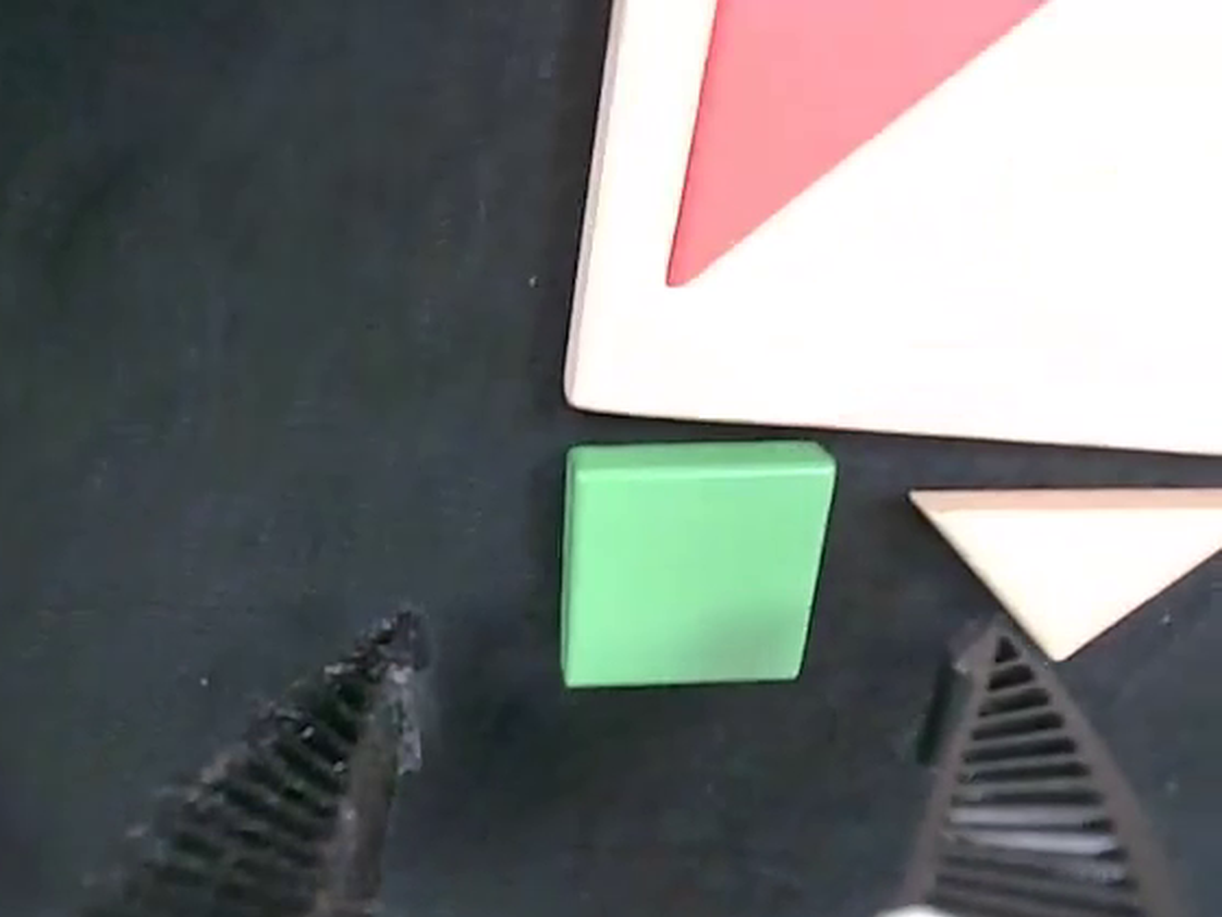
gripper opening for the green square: 0.038 m.
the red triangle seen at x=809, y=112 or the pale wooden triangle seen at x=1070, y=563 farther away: The pale wooden triangle.
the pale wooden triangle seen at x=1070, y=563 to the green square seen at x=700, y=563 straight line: 0.059 m.
